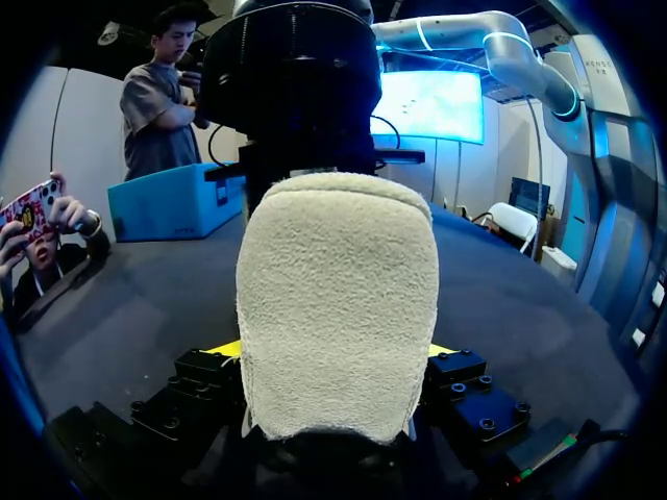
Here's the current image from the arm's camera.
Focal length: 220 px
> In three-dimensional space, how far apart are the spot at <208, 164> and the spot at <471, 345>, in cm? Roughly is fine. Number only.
49
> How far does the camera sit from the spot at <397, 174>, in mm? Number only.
2057
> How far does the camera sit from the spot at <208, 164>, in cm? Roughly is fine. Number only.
36
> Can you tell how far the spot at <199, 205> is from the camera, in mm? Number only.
345
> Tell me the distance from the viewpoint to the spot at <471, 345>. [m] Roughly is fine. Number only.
0.15
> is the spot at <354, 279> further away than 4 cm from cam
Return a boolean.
True
